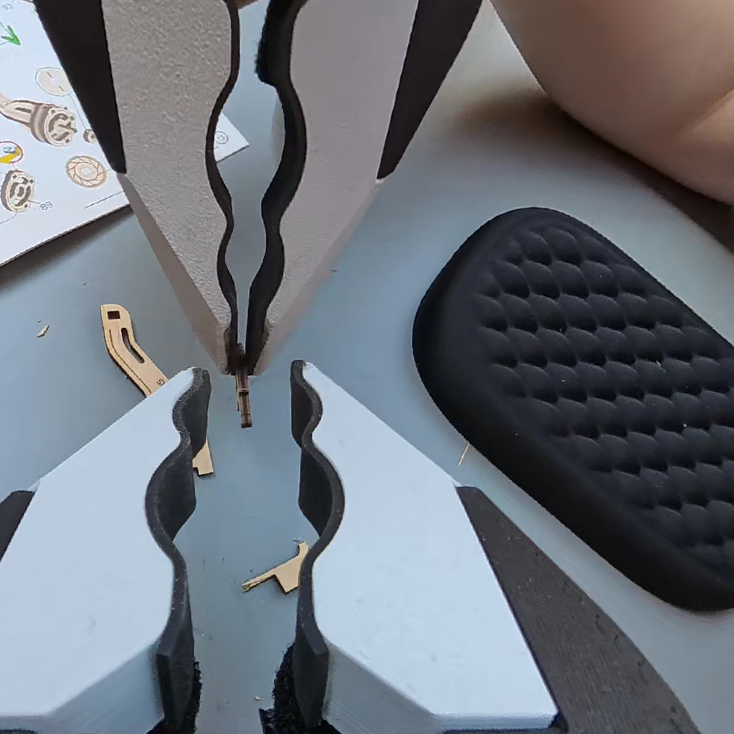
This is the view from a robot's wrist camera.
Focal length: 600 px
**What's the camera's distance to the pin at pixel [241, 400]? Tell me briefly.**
169 mm, roughly.

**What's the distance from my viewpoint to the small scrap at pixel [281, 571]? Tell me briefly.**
That's 195 mm.

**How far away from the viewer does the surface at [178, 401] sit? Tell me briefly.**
Looks like 112 mm.

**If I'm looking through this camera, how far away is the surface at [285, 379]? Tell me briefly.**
229 mm from the camera.

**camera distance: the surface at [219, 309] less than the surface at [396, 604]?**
No.

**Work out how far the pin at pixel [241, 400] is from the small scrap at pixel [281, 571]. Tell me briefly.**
About 65 mm apart.

